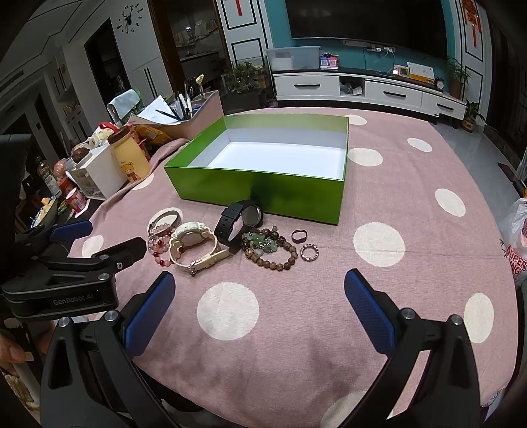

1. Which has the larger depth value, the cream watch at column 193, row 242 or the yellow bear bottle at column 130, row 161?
the yellow bear bottle
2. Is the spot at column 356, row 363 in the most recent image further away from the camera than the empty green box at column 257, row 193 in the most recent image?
no
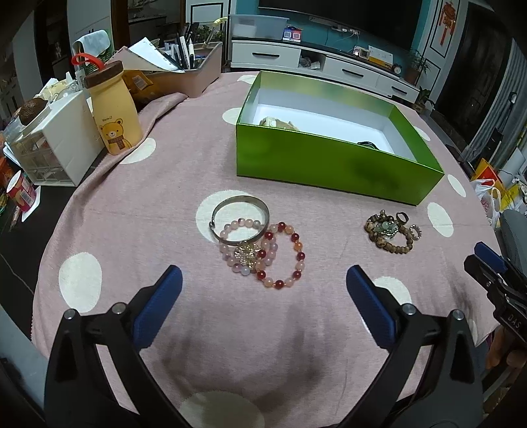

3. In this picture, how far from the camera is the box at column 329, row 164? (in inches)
8.3 inches or so.
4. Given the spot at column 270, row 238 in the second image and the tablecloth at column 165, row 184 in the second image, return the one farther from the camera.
The tablecloth at column 165, row 184 in the second image, it's more distant.
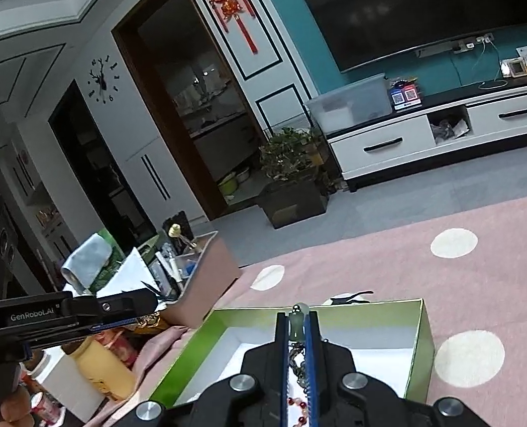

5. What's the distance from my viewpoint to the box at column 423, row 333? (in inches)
Maybe 8.6 inches.
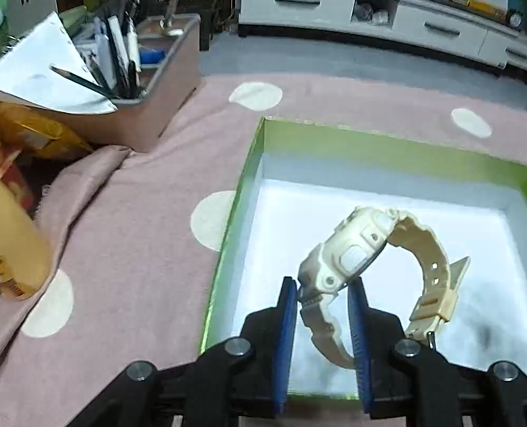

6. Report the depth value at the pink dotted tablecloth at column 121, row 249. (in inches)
It's about 10.3 inches away.
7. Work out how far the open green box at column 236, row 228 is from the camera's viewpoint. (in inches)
It's about 8.2 inches away.
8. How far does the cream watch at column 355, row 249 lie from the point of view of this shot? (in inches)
4.0 inches.
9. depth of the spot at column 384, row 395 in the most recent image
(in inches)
Close to 2.4 inches.
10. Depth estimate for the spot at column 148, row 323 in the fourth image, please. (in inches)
8.8 inches from the camera.
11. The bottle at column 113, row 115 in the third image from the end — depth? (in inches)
I'd say 8.0 inches.
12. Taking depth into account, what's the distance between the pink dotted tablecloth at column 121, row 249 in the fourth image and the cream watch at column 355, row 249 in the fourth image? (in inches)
It's about 8.8 inches.
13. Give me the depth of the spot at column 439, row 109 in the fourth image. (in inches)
Looks like 16.4 inches.
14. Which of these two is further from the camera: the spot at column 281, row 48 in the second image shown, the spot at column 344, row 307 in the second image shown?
The spot at column 281, row 48 in the second image shown, by depth.
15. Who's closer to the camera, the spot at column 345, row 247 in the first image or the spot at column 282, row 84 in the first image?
The spot at column 345, row 247 in the first image is closer.
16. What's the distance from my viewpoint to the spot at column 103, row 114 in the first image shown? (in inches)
Maybe 97.8 inches.
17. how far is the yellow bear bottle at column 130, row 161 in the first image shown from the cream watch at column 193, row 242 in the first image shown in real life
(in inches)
My estimate is 12.0 inches.
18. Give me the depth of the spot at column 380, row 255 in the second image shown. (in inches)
The spot at column 380, row 255 in the second image shown sits about 7.7 inches away.
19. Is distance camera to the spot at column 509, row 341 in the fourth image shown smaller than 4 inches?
no
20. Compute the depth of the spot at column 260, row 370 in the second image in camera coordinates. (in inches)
Roughly 4.9 inches.
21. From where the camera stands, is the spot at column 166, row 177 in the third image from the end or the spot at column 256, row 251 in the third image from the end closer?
The nearer one is the spot at column 256, row 251 in the third image from the end.
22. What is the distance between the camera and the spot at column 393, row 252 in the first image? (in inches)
It's roughly 8.2 inches from the lens.
